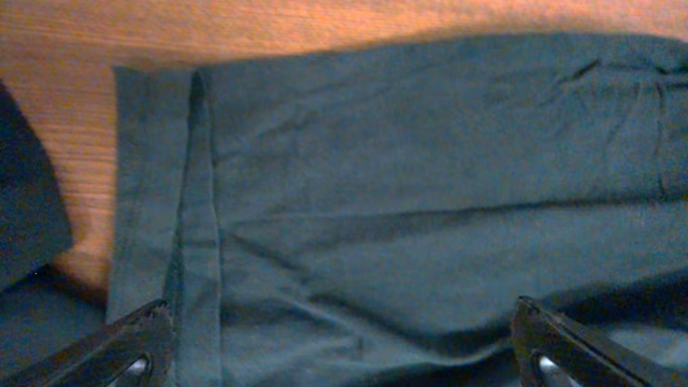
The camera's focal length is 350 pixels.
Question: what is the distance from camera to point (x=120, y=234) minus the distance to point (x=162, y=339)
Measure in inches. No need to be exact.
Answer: 5 in farther.

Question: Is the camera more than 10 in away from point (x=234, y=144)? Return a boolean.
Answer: False

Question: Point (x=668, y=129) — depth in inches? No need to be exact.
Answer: Roughly 9 in.

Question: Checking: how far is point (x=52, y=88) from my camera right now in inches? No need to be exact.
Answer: Somewhere near 8 in.

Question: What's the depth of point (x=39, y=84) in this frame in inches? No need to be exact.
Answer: It's about 8 in away.

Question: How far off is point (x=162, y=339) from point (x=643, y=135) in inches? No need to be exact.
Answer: 11 in

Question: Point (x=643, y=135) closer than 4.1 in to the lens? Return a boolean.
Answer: False

